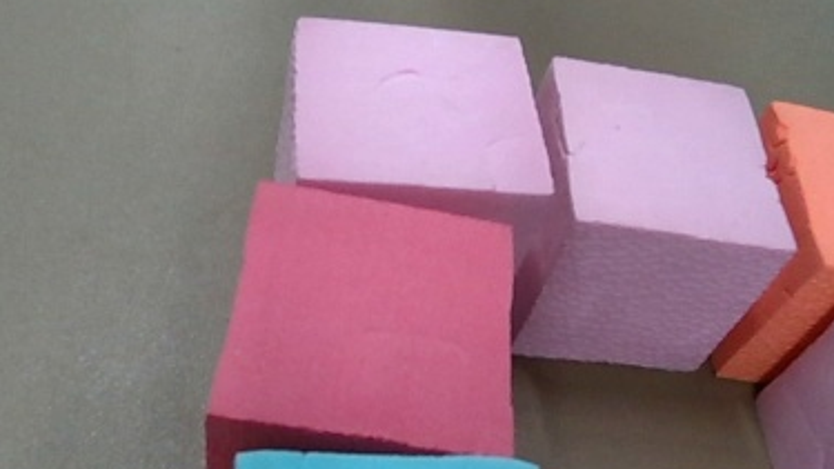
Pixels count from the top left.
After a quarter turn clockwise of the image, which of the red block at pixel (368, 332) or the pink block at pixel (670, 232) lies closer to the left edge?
the red block
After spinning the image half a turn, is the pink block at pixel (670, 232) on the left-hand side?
yes
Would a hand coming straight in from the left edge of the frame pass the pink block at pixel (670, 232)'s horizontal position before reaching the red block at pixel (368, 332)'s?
no
